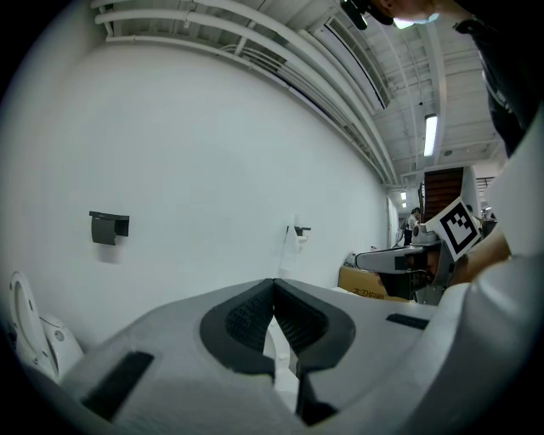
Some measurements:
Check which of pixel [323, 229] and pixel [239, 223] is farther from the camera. pixel [323, 229]
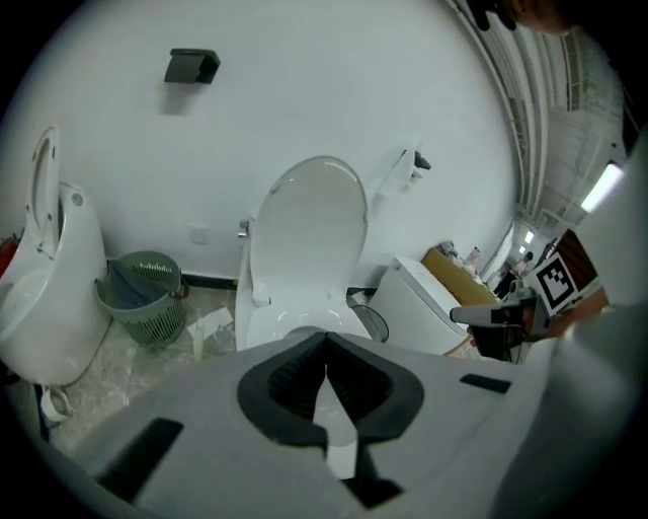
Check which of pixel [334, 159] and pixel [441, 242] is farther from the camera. pixel [441, 242]
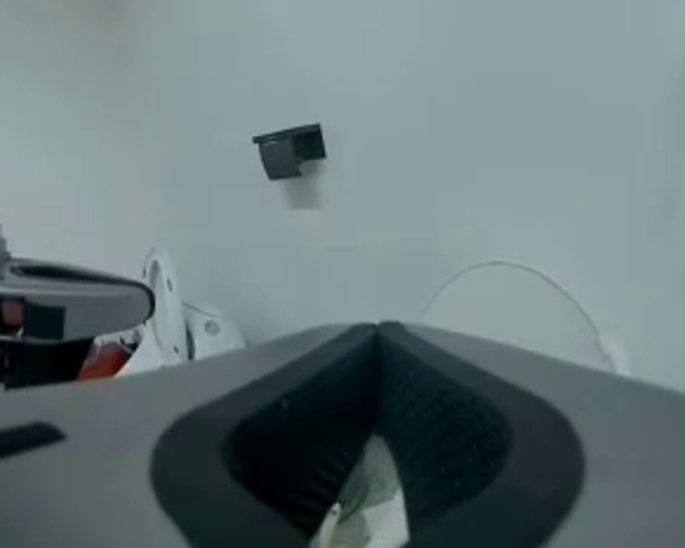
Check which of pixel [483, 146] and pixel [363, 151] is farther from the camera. pixel [363, 151]
